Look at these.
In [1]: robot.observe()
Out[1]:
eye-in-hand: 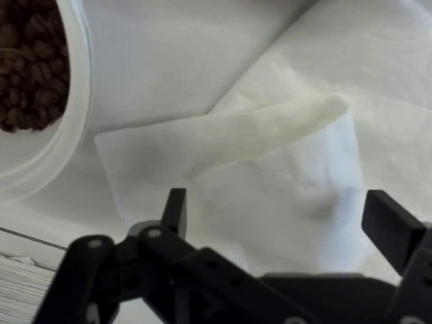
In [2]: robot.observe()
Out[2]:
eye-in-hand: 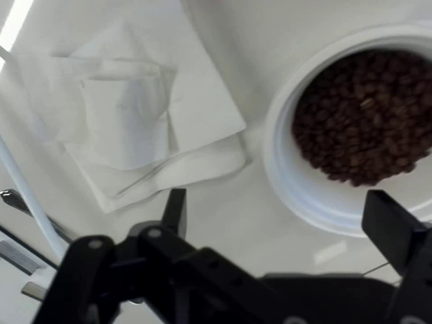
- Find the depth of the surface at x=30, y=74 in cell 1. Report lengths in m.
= 0.161
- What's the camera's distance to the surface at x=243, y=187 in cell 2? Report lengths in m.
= 0.333
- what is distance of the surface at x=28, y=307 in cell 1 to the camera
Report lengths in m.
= 0.236
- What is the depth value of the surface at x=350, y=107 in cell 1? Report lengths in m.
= 0.158
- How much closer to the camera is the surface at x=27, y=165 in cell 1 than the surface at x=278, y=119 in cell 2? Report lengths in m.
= 0.084
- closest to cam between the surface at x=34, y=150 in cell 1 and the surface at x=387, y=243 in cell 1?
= surface at x=387, y=243 in cell 1
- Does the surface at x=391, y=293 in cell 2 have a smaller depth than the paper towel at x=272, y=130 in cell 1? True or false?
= true
